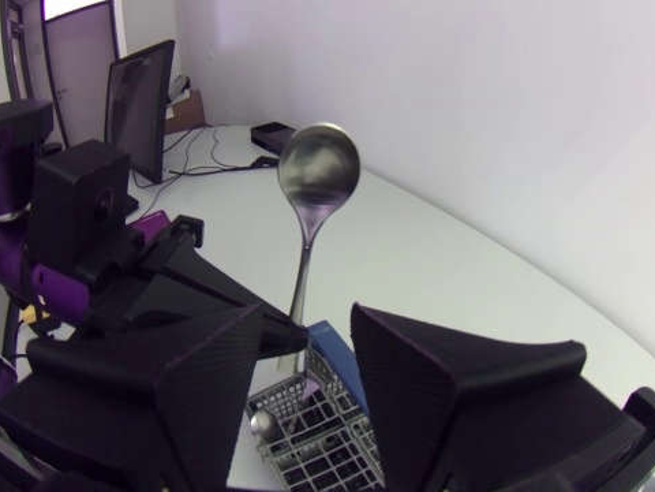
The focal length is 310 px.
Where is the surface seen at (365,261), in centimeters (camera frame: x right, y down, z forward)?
(7.0, 3.0, 58.0)

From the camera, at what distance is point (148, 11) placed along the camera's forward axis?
5.216 ft

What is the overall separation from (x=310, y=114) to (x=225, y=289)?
978mm

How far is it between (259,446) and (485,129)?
653 mm

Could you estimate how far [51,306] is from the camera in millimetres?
107

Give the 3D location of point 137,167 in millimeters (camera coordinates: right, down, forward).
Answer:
(-565, -229, 778)

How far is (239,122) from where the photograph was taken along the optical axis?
149.6 cm

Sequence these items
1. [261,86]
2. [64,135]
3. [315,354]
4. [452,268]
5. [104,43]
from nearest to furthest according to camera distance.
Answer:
[315,354]
[452,268]
[261,86]
[104,43]
[64,135]

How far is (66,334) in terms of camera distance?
0.402 metres

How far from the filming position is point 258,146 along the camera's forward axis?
3.417 feet

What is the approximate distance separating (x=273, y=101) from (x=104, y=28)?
12.057 feet

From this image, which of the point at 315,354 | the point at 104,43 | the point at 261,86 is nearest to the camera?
the point at 315,354

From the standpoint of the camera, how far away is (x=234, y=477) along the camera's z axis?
0.914 feet

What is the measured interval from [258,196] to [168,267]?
65.4 centimetres

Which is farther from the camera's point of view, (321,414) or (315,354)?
(321,414)

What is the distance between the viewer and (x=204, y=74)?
165.2cm

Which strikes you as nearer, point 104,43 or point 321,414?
point 321,414

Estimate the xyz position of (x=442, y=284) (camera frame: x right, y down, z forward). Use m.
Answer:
(0.208, 0.071, 0.531)

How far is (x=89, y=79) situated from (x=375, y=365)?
4657mm

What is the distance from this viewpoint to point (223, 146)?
1.055 m

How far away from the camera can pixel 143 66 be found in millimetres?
655

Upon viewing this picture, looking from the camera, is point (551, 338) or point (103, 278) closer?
point (103, 278)

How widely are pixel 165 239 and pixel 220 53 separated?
5.372ft
